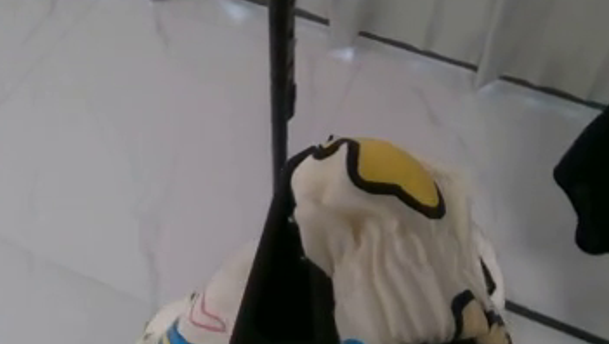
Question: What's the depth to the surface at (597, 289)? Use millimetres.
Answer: The depth is 1218 millimetres.

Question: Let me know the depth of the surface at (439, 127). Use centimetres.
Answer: About 143.6 centimetres.

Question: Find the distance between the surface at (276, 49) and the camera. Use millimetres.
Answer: Somewhere near 692 millimetres.

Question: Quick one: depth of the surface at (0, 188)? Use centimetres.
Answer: 127.6 centimetres from the camera.

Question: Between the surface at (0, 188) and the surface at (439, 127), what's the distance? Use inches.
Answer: roughly 42.1 inches

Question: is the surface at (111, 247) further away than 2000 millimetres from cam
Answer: no

